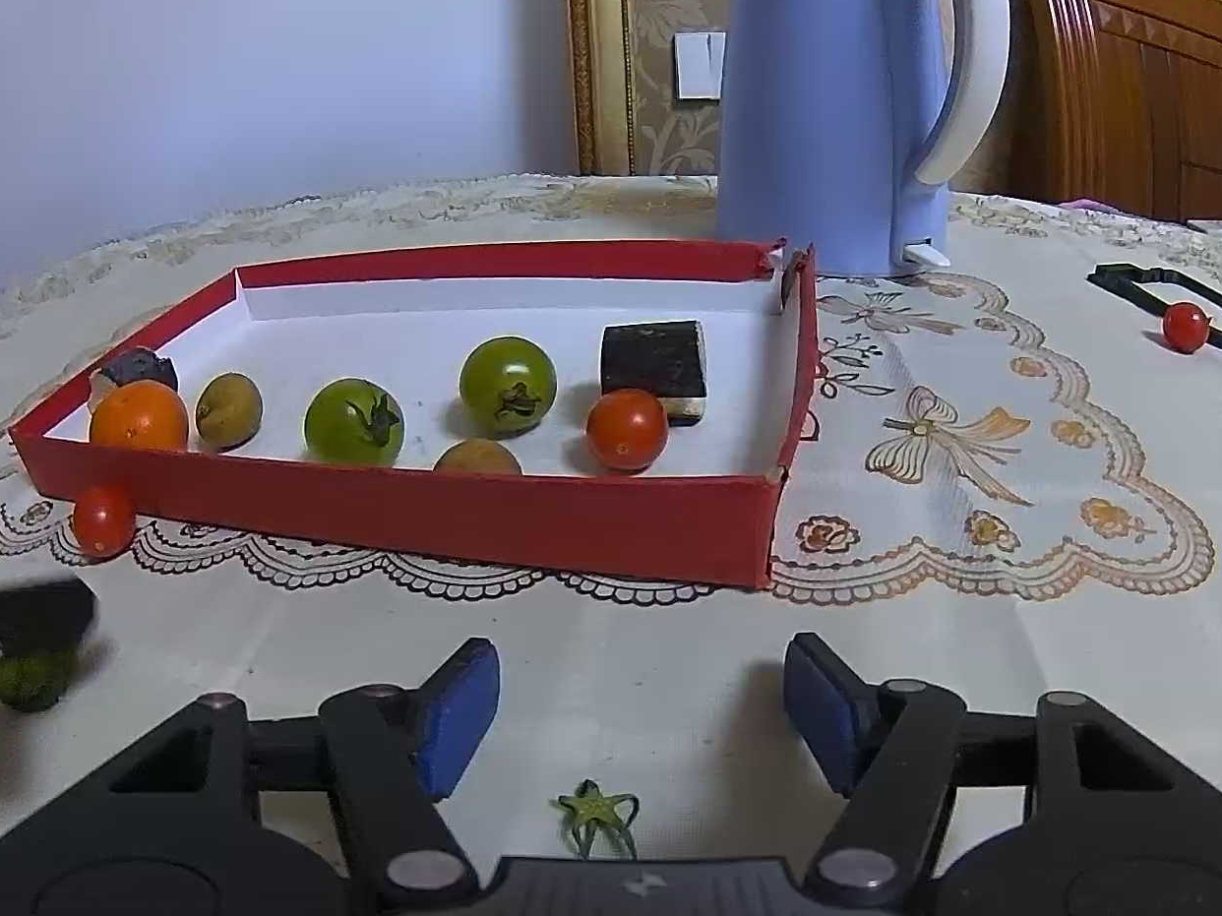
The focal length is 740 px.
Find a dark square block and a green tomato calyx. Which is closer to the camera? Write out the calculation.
Dark square block: pixel (653, 366), depth ≈ 24.4 cm
Green tomato calyx: pixel (597, 812), depth ≈ 13.9 cm
Compare the depths: 13.9 < 24.4
Answer: green tomato calyx
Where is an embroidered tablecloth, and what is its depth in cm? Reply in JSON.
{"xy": [995, 609], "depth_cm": 17.9}
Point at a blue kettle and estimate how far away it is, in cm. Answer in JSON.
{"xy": [834, 87], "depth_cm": 34.7}
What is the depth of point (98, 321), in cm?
44.6
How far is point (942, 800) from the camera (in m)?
0.066
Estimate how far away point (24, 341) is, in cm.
44.1
